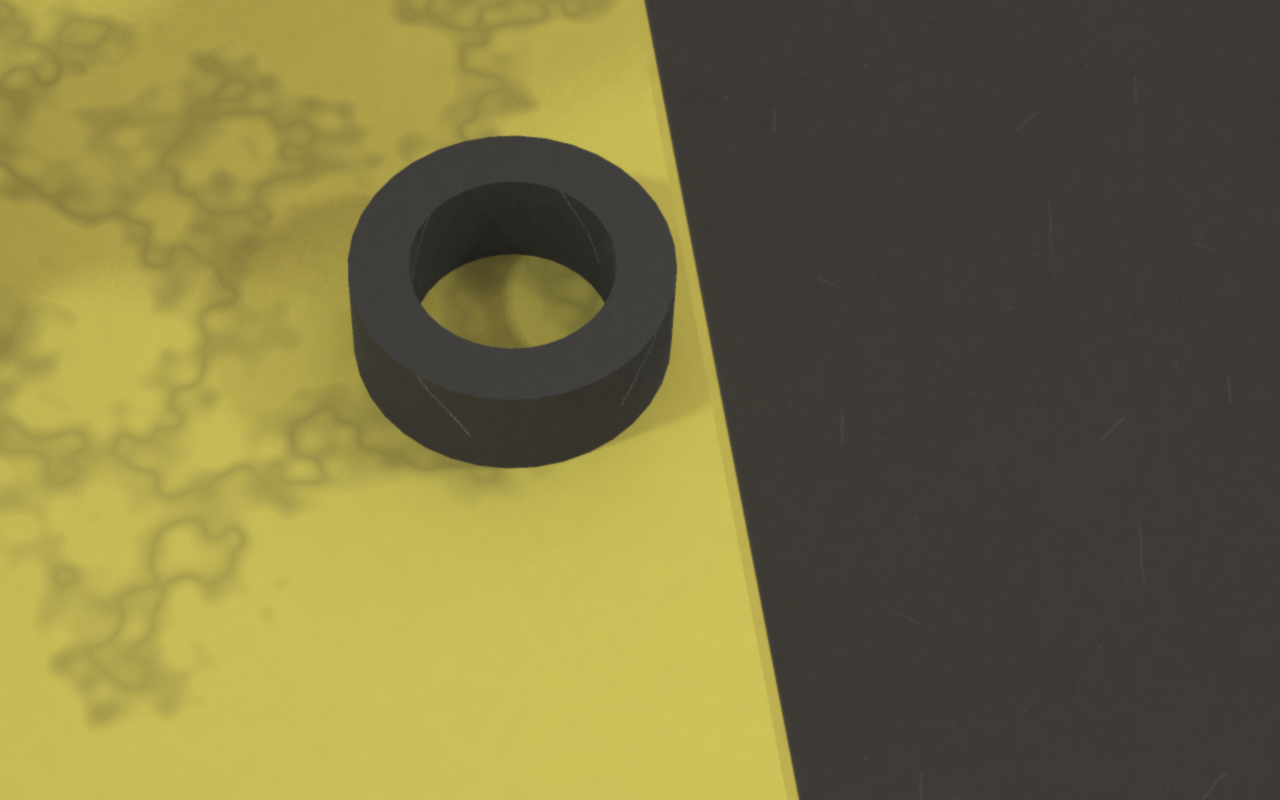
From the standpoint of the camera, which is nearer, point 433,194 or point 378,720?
point 378,720

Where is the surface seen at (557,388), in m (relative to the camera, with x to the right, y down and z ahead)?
(-0.012, -0.002, 0.430)

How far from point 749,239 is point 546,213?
32.51 inches

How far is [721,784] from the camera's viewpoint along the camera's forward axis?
1.362 feet

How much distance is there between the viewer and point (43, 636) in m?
0.425

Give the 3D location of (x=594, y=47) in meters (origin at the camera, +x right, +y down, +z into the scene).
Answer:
(-0.008, -0.060, 0.493)

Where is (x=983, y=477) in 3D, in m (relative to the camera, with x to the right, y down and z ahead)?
(0.145, 0.033, 1.213)

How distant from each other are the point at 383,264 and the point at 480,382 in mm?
27

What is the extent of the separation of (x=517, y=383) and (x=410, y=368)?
1.6 centimetres

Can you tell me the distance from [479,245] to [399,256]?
0.024 meters

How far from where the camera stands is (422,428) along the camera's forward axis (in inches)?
17.40

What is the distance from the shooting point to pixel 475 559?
435 mm

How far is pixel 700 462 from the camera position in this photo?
44.6cm

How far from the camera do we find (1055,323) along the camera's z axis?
1259 mm

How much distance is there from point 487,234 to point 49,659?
9.8 cm

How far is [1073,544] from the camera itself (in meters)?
1.196

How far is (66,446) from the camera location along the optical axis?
0.444 meters

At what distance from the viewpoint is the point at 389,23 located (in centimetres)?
49.4
